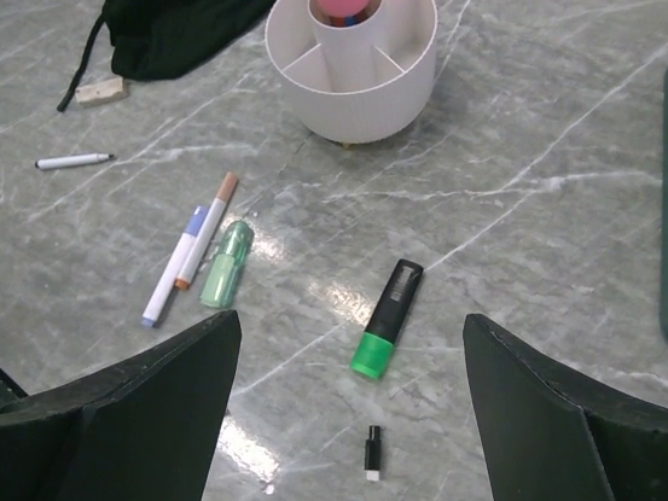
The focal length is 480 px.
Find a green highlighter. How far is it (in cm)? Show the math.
Position in the image: (233, 248)
Opposite edges: (213, 306), (242, 221)
Size in pixels = √((242 - 213)² + (306 - 221)²) = 90 px
Physical size ≈ 8.6 cm
Distance = focal length · physical size / size in pixels = 480 · 8.6 / 90 = 45.9 cm
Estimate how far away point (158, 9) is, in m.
0.544
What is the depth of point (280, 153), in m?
0.482
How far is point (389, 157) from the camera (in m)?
0.467
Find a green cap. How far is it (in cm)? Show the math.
Position in the image: (373, 351)
Opposite edges: (364, 373), (380, 338)
Size in pixels = √((380 - 364)² + (373 - 338)²) = 38 px
Physical size ≈ 3.1 cm
Distance = focal length · physical size / size in pixels = 480 · 3.1 / 38 = 39.2 cm
